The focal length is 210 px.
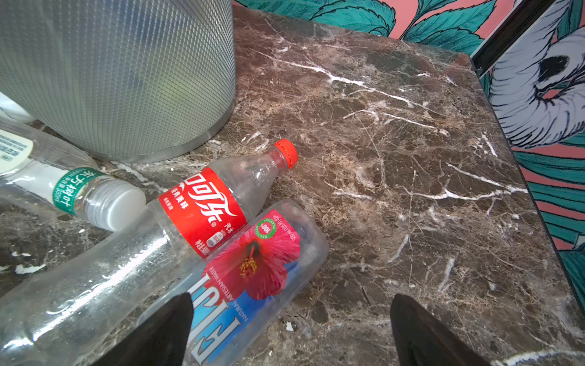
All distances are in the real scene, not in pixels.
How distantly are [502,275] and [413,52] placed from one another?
379mm

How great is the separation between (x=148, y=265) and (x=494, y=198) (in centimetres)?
39.8

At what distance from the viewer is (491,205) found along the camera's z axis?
0.27m

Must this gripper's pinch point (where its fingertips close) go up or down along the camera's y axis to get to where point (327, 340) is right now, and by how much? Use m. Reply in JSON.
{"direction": "down", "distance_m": 0.076}

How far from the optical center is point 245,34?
0.35 meters

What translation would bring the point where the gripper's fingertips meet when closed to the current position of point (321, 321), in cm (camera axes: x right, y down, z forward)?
(3.1, 6.4, 9.5)

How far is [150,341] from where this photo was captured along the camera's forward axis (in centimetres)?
6.8

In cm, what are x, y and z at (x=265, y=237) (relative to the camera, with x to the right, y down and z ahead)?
(-1.8, 3.3, 15.0)

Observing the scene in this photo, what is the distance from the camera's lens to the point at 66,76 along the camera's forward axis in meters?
0.14

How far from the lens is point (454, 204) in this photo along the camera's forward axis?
26.2cm

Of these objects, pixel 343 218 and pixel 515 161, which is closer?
pixel 343 218

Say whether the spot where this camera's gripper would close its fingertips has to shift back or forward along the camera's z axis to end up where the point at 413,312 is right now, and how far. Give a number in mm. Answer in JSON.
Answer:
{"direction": "back", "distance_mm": 18}

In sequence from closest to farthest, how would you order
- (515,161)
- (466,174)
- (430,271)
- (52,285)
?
1. (52,285)
2. (430,271)
3. (466,174)
4. (515,161)

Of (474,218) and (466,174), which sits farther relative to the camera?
(466,174)

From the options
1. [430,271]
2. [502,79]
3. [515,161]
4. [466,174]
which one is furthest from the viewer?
[502,79]

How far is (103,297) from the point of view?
0.444 ft

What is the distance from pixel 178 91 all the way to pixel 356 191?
0.701ft

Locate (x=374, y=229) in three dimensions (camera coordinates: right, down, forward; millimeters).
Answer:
(97, 43, 235)

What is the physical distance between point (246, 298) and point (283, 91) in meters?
0.27

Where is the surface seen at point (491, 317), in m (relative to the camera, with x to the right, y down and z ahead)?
(0.207, 0.122, 0.209)

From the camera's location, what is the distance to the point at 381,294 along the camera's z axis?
20.5cm

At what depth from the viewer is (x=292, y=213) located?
6.49 inches

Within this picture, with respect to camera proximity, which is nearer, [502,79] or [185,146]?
[185,146]

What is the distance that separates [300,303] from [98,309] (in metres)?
0.15

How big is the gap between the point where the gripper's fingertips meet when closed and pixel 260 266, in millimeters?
50

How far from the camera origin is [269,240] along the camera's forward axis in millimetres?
150

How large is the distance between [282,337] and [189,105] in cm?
22.5
